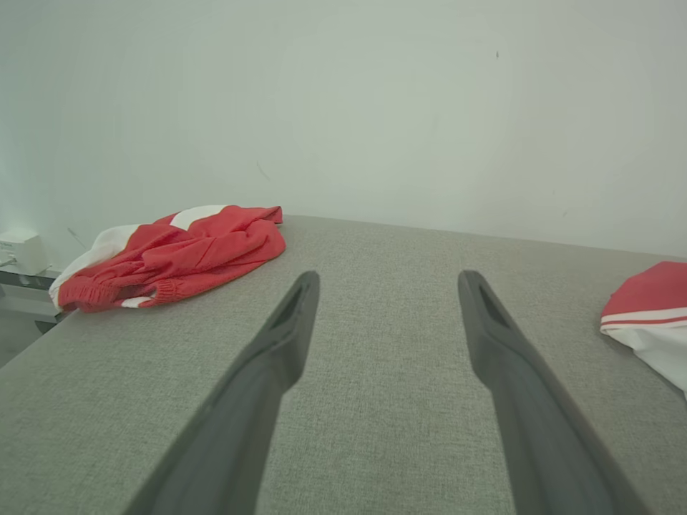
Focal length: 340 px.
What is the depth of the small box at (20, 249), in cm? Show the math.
Real size: about 10.7 cm
Endpoints: (12, 228), (30, 274)
Size in the image = sqrt((30 - 12)^2 + (274 - 228)^2) = 49 px
Distance from the camera = focal length * real size / size in the image = 340 * 10.7 / 49 = 74.2 cm
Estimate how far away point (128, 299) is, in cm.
29.3
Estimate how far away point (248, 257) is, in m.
0.355
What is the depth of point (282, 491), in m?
0.184
